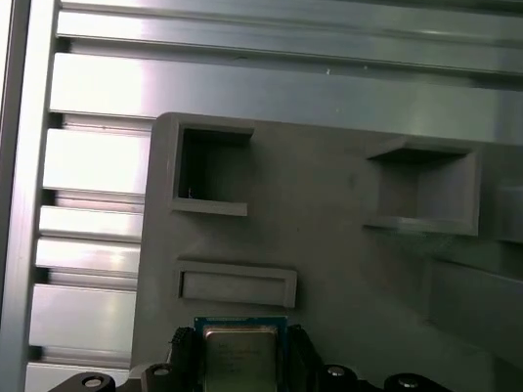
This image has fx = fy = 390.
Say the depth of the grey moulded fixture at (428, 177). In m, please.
0.18 m or so.
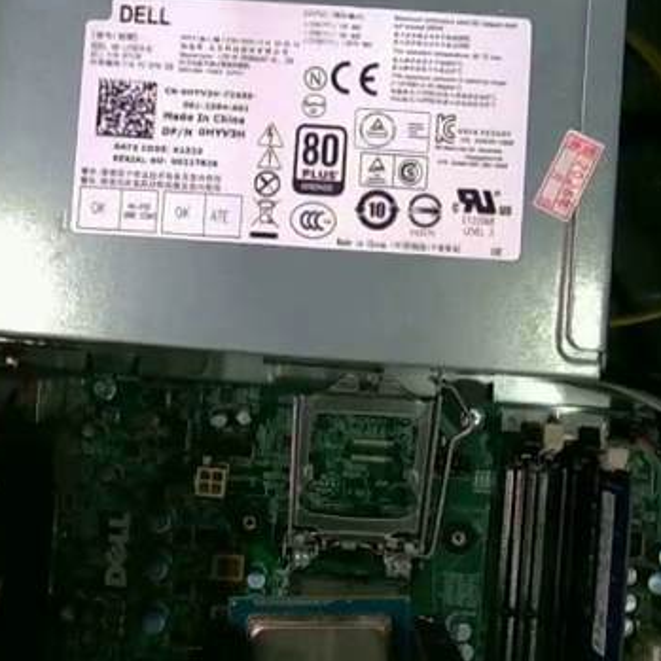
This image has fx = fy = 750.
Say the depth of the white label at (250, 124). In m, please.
0.13 m or so.
